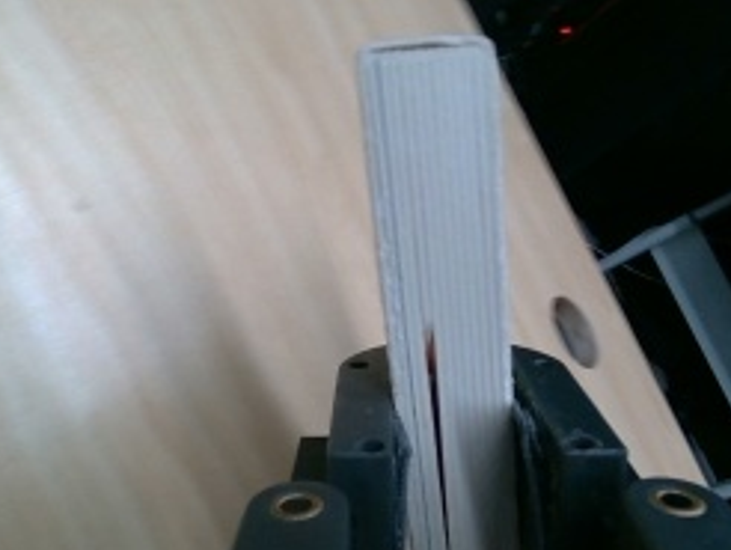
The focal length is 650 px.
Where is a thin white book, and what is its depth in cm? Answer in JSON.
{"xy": [429, 78], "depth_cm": 7.2}
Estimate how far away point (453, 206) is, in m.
0.08
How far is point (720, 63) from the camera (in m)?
1.34
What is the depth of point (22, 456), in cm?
15.9
